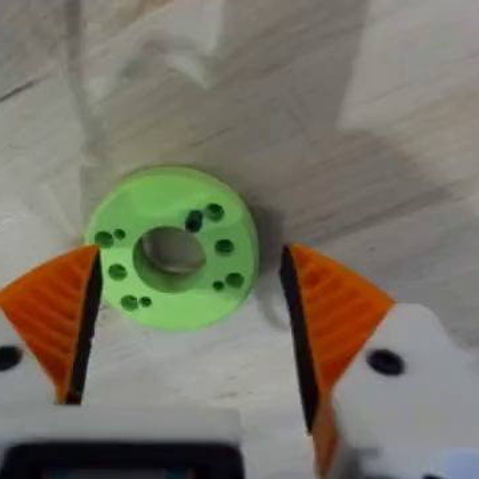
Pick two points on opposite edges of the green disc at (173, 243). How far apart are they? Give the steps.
Physical size ≈ 8.8 cm
Edge pixels: (149, 169), (200, 326)
Size in the image = √((200 − 149)² + (326 − 169)²) = 165 px
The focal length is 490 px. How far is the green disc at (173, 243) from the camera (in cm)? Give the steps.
Depth = focal length × physical size ÷ size in the image = 490 × 8.8 ÷ 165 = 26.1 cm
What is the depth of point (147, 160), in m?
0.25
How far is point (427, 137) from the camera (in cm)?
22.6
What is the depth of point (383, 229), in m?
0.25
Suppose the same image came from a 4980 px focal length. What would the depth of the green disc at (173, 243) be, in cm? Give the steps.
Depth = focal length × physical size ÷ size in the image = 4980 × 8.8 ÷ 165 = 265.6 cm
